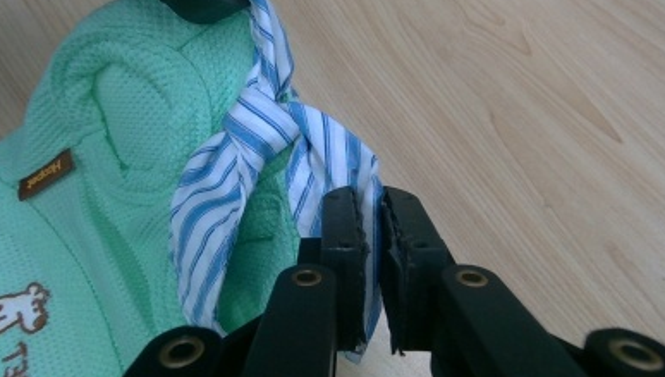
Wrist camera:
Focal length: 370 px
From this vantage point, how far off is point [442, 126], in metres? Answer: Approx. 0.203 metres.
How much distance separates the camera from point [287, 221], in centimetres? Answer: Approx. 9.9 centimetres.
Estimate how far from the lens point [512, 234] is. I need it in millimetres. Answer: Approx. 184 millimetres.
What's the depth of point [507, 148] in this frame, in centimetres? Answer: Approx. 20.0 centimetres.
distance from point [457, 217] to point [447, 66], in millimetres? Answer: Approx. 91 millimetres.
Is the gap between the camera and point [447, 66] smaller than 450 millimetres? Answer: Yep.
